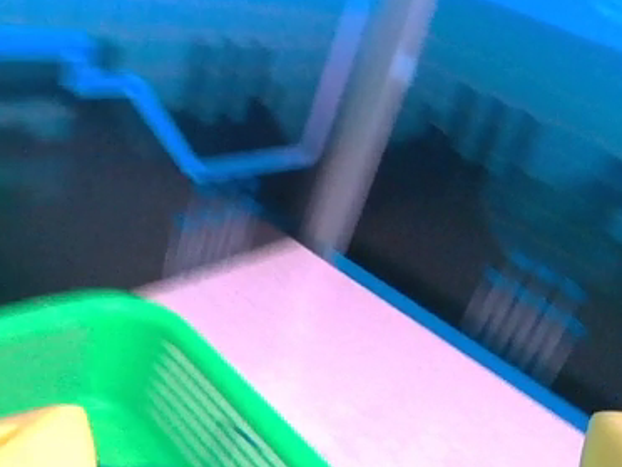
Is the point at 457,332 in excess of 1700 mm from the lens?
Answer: No
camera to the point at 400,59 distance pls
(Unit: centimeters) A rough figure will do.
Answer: 85 cm
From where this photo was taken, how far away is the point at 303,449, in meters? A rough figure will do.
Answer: 0.48 m
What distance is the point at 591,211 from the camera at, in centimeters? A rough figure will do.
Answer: 76 cm
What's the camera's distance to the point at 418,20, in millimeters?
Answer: 830 mm
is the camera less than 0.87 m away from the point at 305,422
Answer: Yes
